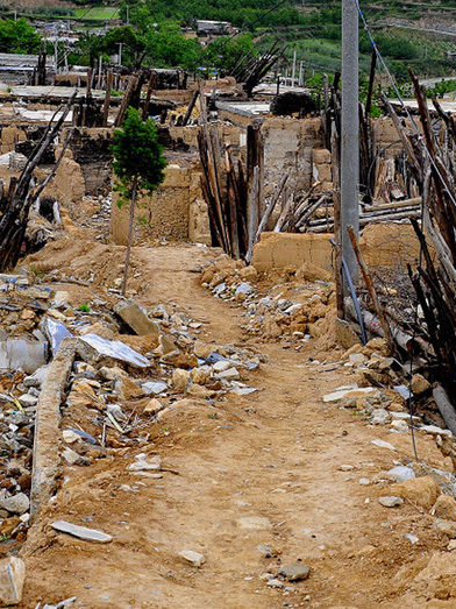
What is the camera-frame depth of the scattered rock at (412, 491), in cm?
587.9
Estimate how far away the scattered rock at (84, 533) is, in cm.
517.6
